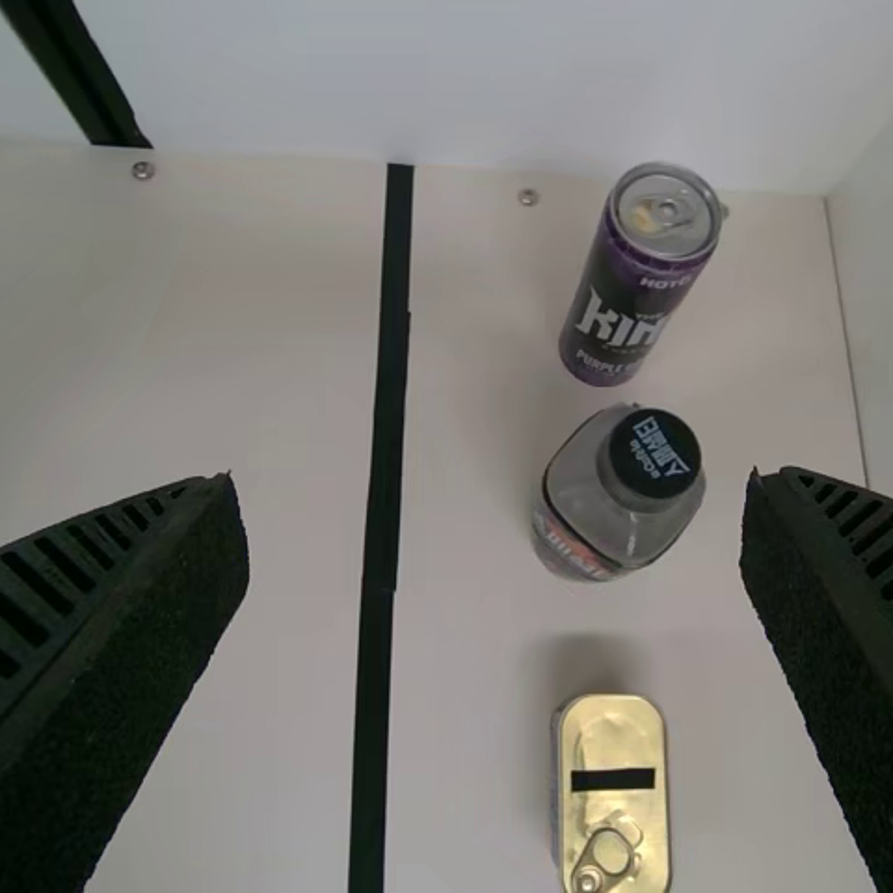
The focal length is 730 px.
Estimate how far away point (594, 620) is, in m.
0.430
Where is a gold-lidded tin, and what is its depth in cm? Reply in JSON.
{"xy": [609, 735], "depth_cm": 36.8}
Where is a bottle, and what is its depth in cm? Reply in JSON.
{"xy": [626, 482], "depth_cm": 28.6}
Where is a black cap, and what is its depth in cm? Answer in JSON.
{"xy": [653, 447], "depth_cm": 29.1}
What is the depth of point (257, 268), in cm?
46.8
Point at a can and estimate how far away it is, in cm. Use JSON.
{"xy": [663, 214], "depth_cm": 34.3}
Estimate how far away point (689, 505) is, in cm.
32.1
